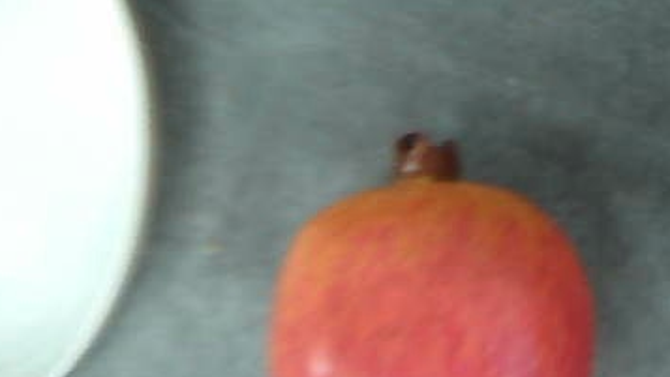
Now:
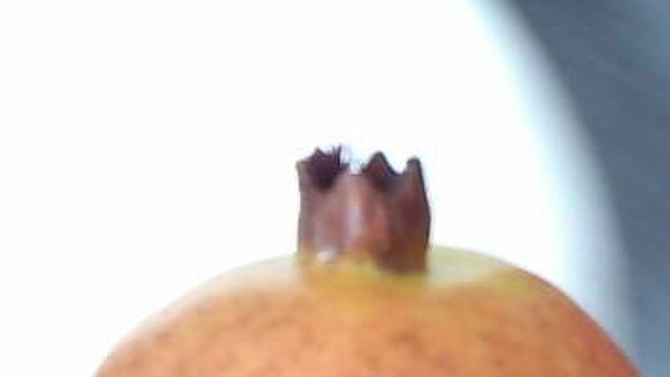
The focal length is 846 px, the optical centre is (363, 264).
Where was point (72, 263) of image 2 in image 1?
out of view
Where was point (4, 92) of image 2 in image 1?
out of view
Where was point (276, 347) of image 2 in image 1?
moved
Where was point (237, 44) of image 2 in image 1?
out of view
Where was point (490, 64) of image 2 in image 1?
out of view
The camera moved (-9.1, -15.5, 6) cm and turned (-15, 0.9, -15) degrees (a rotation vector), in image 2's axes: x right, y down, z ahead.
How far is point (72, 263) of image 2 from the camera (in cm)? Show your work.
Same point in image 1: out of view, so can't triangulate
Depth: about 23.0 cm
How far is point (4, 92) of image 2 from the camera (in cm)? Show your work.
Same point in image 1: out of view, so can't triangulate
Depth: about 22.0 cm
